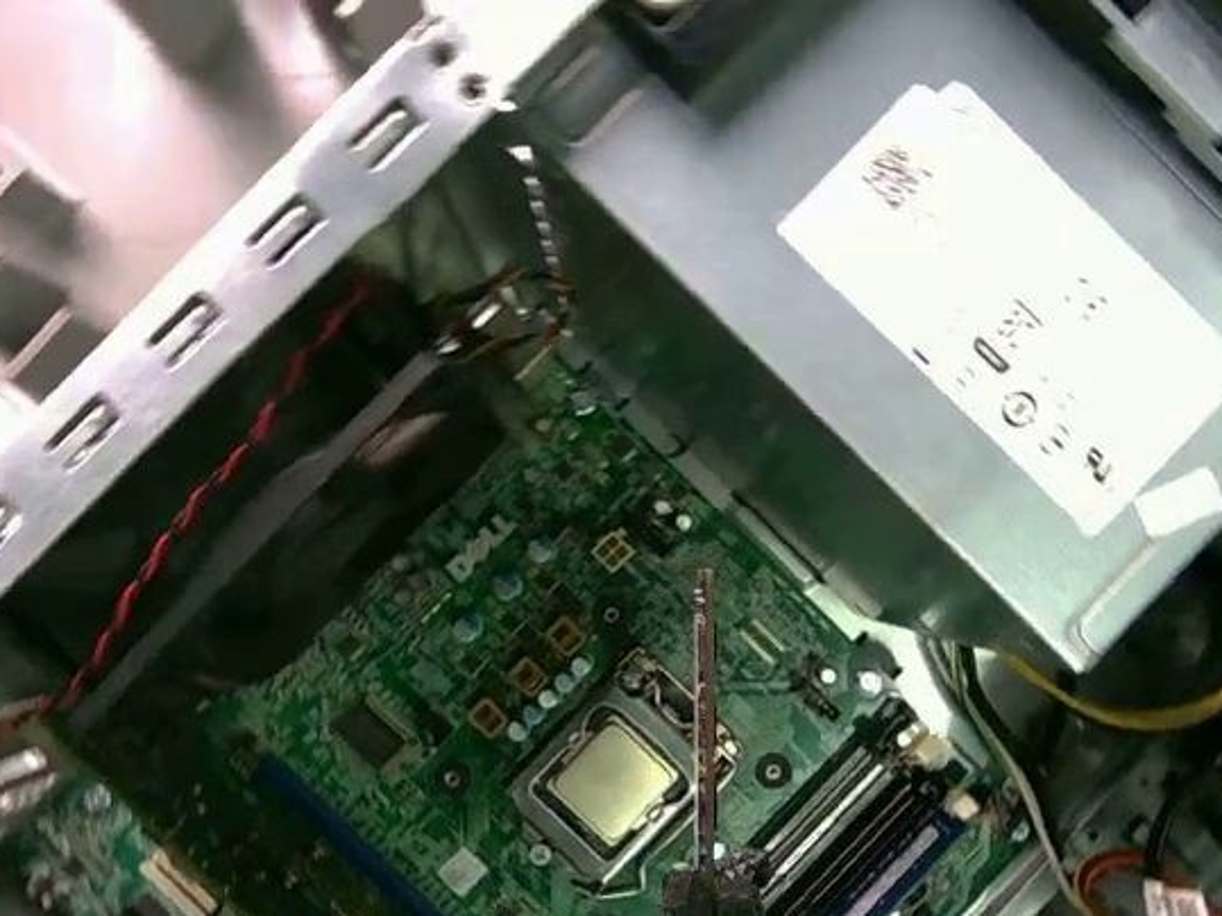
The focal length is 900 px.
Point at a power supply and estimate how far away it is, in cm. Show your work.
Pixel: (964, 341)
Edge pixels: (708, 89), (1198, 547)
Size in the image = sqrt((1198 - 708)^2 + (547 - 89)^2) = 671 px
Actual size: about 12.0 cm
Distance = focal length * actual size / size in the image = 900 * 12.0 / 671 = 16.1 cm
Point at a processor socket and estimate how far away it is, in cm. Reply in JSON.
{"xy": [615, 785], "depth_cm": 29.3}
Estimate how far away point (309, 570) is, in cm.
20.0
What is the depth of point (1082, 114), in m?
0.159
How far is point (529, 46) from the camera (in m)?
0.143
